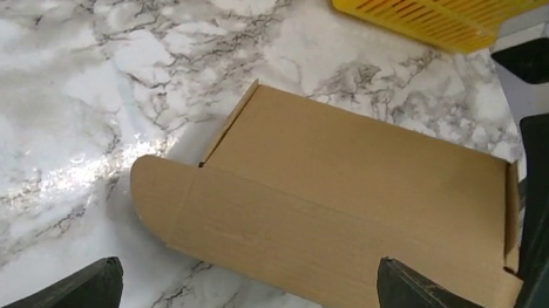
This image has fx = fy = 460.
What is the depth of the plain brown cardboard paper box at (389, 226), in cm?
24.3
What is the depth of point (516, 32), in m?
0.256
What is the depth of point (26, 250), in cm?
24.6
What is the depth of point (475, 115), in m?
0.609
